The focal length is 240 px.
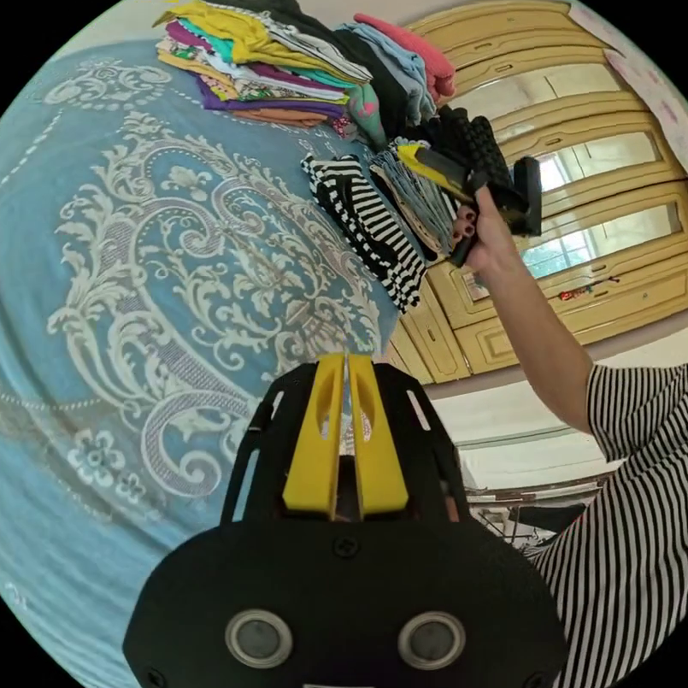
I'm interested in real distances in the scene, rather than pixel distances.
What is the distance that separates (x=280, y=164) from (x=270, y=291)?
27.5cm

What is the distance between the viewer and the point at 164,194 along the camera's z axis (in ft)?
0.589

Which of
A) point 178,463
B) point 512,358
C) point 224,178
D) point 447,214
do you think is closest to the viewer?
point 178,463

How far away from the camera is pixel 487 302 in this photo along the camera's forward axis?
122.5 cm

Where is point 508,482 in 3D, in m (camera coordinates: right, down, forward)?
(1.797, 1.456, 1.948)

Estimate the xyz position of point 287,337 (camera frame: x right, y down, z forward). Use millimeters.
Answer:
(-60, -8, 253)

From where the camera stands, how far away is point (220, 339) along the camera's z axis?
0.620ft

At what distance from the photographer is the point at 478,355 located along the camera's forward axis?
143.3 cm

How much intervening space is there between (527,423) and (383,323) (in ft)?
6.023

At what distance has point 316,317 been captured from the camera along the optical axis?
0.303 m

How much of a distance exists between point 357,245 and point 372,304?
0.388 ft

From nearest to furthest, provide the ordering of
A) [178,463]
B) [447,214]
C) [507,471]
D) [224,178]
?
[178,463] < [224,178] < [447,214] < [507,471]

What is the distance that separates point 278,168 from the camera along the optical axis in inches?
13.32

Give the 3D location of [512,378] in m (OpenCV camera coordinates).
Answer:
(1.127, 0.207, 1.364)

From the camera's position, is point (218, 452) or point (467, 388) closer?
point (218, 452)

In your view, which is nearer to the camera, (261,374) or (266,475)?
(266,475)

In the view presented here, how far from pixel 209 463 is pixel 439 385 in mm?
1759

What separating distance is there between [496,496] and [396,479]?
1470 millimetres

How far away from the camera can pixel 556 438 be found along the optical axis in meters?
1.418

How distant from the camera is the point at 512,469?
181.1cm

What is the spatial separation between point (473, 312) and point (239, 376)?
1406 mm

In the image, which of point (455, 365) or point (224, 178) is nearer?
point (224, 178)

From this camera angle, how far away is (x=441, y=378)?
1651mm
